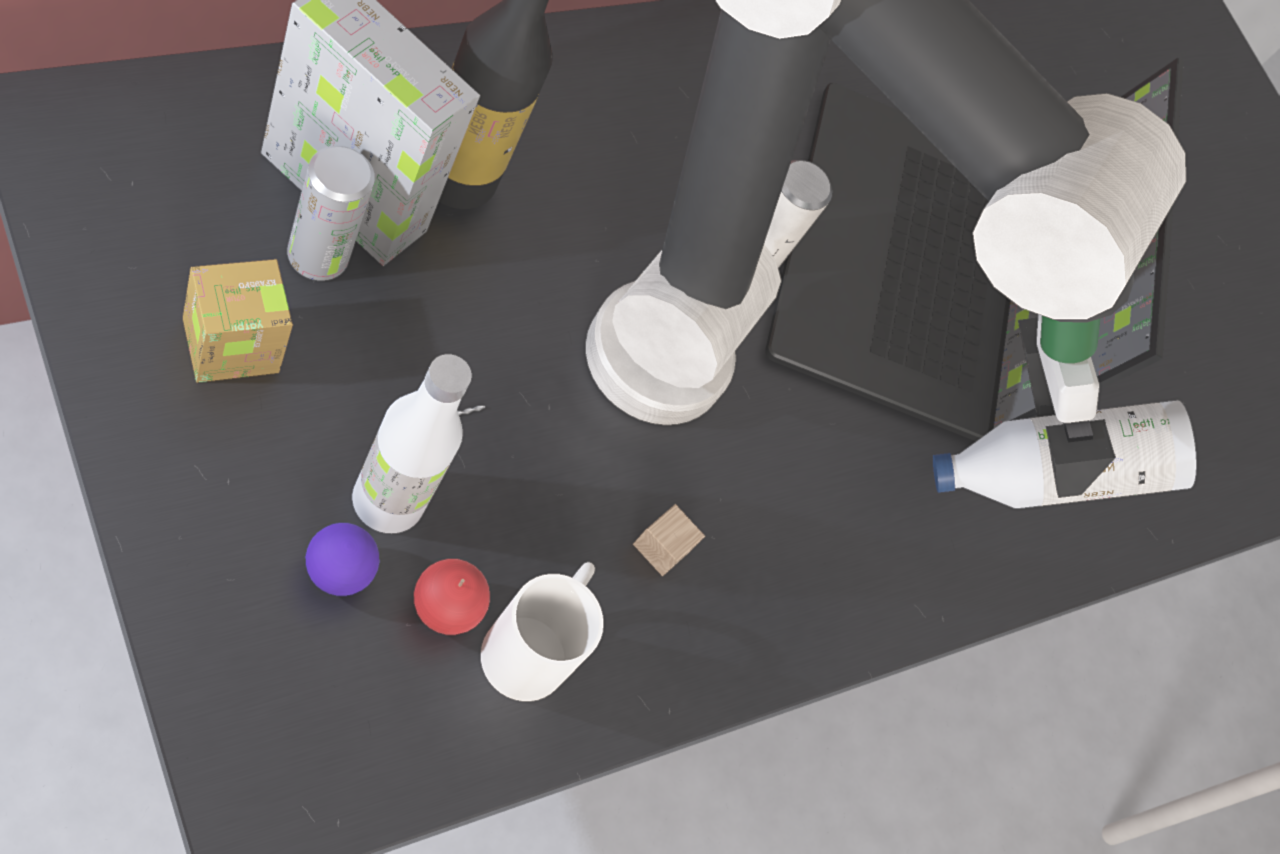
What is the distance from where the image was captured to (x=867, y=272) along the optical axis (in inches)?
61.46

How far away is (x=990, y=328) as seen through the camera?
1582 mm

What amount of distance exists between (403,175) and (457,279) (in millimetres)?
152

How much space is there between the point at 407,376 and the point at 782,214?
0.367 metres

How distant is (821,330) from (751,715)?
38.9cm

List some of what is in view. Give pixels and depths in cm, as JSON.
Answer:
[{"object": "box", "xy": [236, 320], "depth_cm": 123.6}]

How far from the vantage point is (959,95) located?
100.0 centimetres

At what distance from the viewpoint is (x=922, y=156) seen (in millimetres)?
1652

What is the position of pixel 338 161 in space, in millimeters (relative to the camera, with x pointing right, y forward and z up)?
(-242, 1271, 213)

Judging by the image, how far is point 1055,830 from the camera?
2.149 meters

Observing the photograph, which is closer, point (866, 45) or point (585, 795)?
point (866, 45)

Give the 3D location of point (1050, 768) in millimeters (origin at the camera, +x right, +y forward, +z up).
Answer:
(567, 2187, -472)

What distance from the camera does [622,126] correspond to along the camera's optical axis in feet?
5.100

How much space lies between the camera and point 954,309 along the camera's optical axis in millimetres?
1576

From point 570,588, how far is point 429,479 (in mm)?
138

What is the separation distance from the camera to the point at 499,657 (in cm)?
123.0

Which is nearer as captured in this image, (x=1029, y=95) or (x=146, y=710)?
(x=1029, y=95)

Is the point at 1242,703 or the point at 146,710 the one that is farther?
the point at 1242,703
